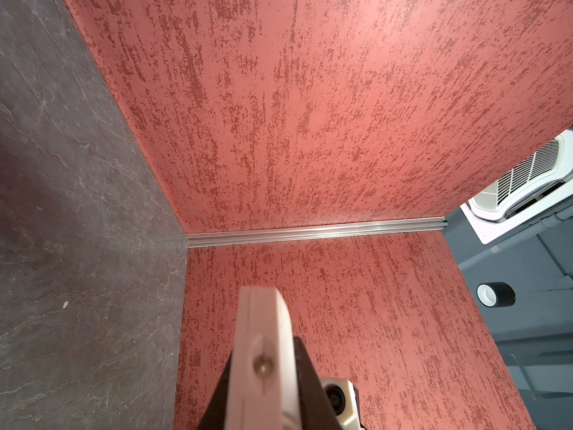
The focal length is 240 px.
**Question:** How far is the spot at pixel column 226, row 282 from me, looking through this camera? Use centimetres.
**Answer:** 77.6

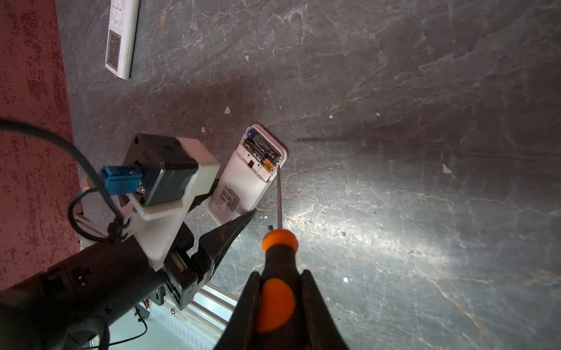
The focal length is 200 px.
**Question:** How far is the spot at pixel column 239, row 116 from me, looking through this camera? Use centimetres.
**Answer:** 23.2

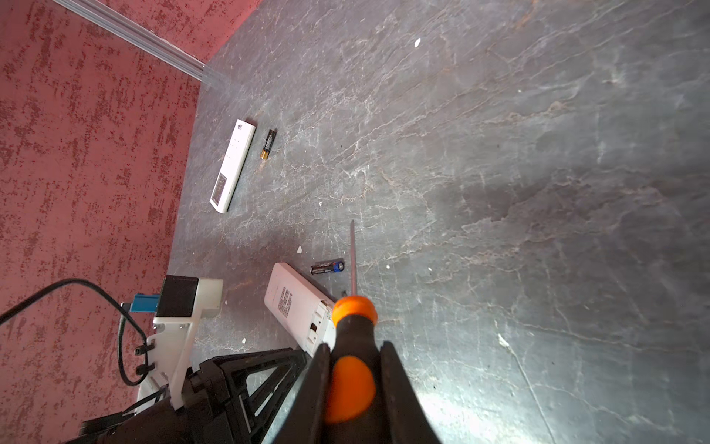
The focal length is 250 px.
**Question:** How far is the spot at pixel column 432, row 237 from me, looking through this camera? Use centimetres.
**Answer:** 20.1

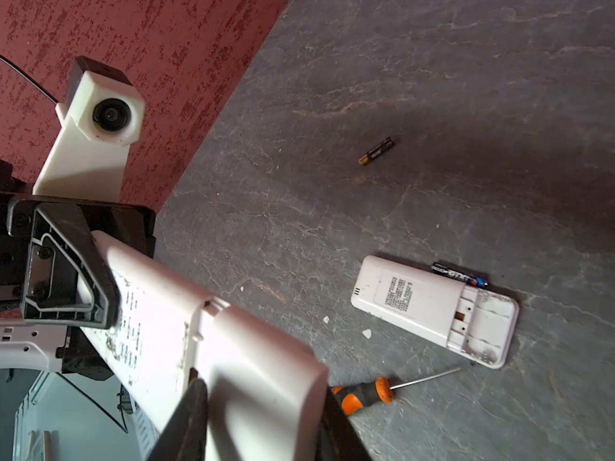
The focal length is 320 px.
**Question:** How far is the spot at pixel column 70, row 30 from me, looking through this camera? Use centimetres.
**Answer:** 47.5

